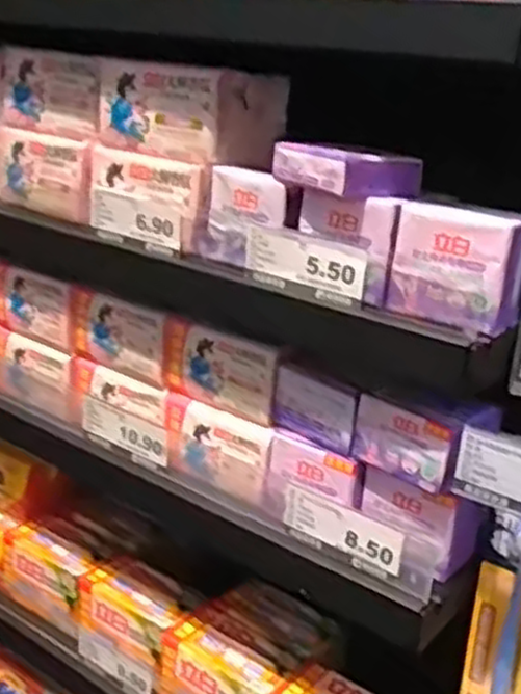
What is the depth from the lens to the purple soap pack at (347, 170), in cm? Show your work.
Opposite edges: (272, 160), (421, 184)
True size across the line of sight ≈ 9.3 cm
Apparent size = sqrt((421 - 272)^2 + (184 - 160)^2) = 151 px
Focal length ≈ 820 px
Depth = focal length * true size / apparent size = 820 * 9.3 / 151 = 50.5 cm
